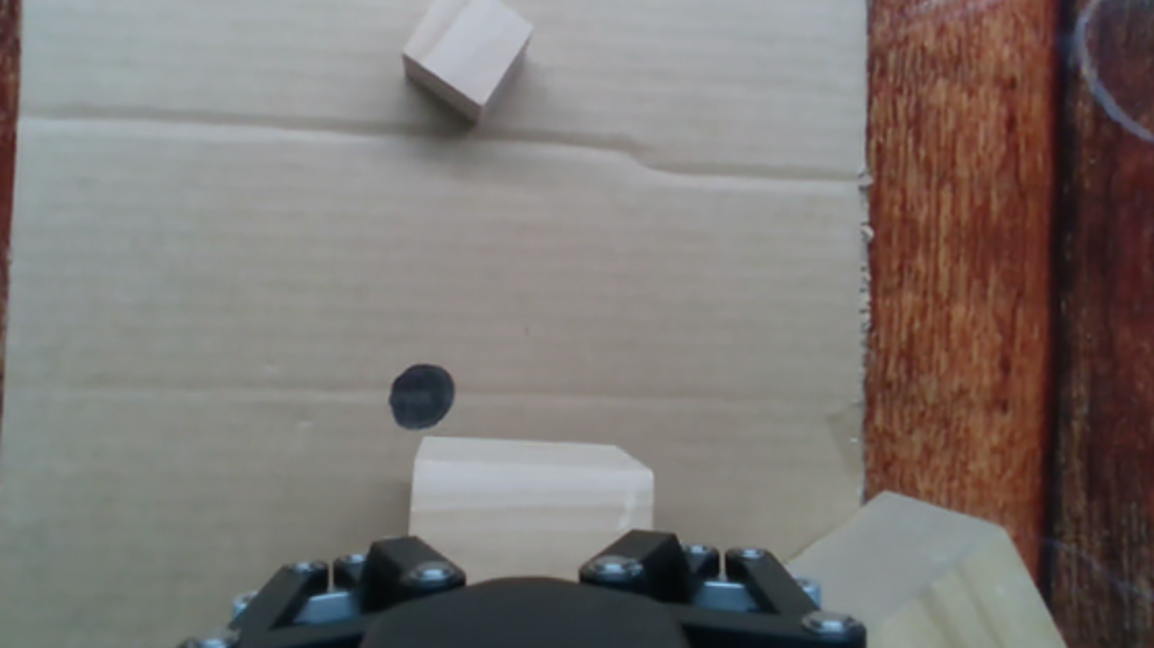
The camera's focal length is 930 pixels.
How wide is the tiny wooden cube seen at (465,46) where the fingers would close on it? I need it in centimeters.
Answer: roughly 3.1 centimeters
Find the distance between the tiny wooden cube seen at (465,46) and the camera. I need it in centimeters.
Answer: roughly 28.7 centimeters
